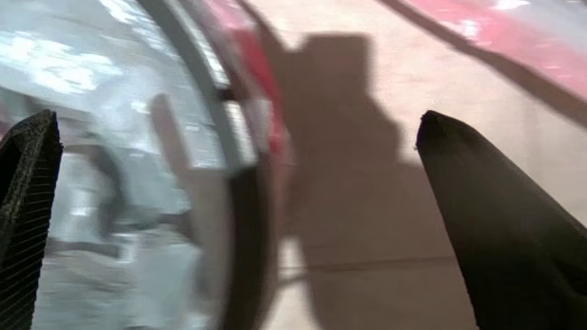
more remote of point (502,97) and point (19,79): Point (502,97).
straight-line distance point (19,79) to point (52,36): 1.3 inches.
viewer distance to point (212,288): 8.4 inches.
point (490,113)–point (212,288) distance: 12.0 inches.
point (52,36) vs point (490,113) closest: Point (52,36).
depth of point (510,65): 17.4 inches.
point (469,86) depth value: 17.6 inches.
